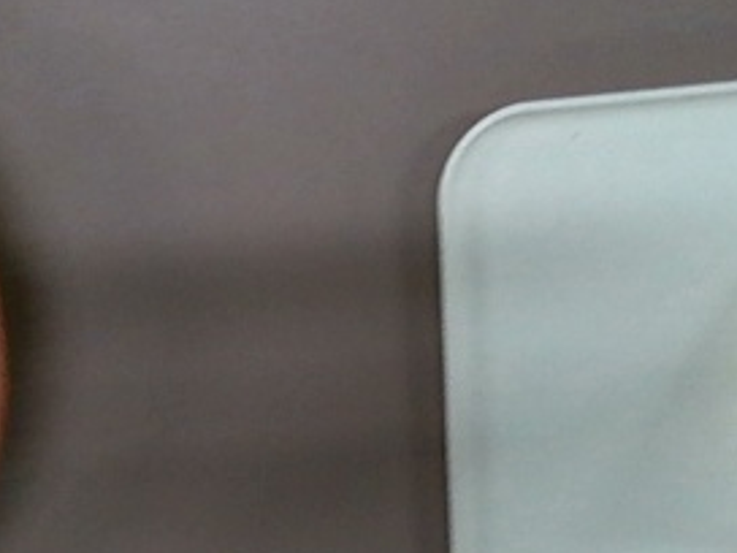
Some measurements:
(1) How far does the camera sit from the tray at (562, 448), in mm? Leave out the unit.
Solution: 450
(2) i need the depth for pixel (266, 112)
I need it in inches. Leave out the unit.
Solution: 16
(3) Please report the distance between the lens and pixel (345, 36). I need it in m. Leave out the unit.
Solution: 0.41
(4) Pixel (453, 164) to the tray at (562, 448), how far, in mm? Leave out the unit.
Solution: 128
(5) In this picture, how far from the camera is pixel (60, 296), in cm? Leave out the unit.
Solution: 42
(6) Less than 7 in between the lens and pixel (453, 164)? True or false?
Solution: false
